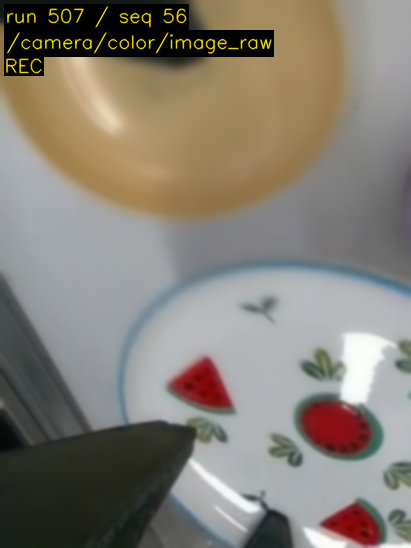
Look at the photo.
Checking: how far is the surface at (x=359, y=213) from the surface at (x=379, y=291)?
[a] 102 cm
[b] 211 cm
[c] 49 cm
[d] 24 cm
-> d
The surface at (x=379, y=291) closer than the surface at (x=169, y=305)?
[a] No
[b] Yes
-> b
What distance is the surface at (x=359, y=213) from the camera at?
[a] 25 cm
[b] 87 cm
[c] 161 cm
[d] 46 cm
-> d
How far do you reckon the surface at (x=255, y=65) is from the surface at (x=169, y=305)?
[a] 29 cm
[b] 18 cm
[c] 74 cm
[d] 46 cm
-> b
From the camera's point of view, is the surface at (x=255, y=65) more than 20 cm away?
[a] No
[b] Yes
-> b
